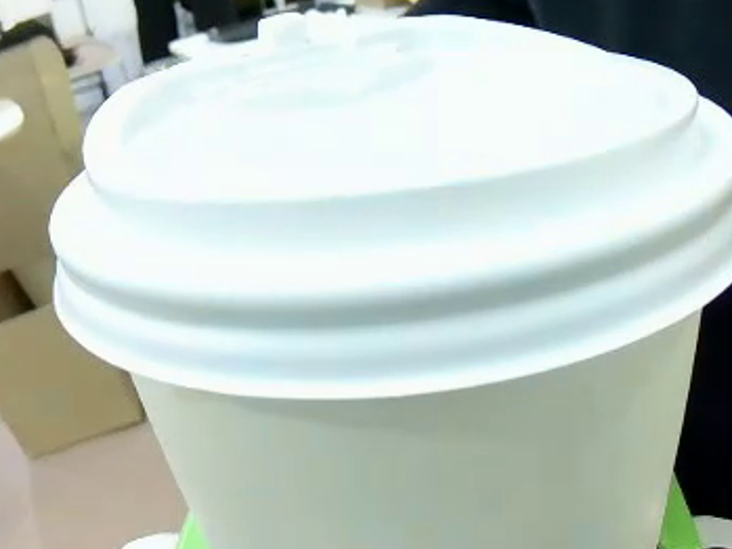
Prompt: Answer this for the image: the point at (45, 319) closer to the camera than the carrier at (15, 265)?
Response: Yes.

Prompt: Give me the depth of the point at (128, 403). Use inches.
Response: Looks like 18 in.

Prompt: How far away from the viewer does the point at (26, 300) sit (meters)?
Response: Maybe 0.53 m.

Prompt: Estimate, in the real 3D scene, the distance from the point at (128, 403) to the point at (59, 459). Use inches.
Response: I'd say 2 in.

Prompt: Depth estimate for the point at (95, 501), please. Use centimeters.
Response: Approximately 40 cm.

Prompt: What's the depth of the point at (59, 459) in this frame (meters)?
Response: Roughly 0.44 m from the viewpoint.

